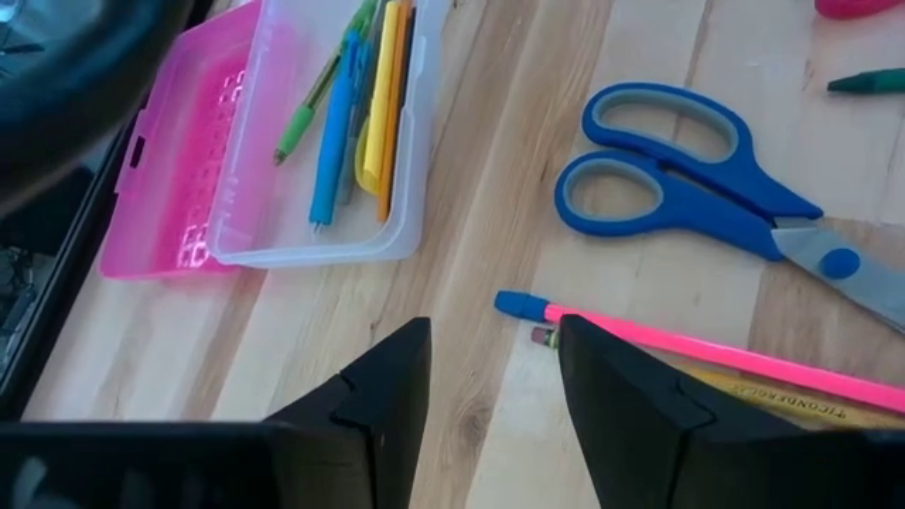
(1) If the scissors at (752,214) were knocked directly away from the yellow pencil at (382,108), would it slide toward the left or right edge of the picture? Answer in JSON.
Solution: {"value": "right"}
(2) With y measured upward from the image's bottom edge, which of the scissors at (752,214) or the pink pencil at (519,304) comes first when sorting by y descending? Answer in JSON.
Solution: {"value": "the scissors"}
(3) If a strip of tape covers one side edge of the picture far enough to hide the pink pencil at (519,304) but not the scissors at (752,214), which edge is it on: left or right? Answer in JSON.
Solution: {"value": "left"}
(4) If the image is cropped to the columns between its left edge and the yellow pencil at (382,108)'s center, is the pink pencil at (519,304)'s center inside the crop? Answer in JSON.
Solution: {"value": "no"}
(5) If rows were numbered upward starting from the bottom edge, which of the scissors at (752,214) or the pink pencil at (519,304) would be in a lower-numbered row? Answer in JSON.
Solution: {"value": "the pink pencil"}
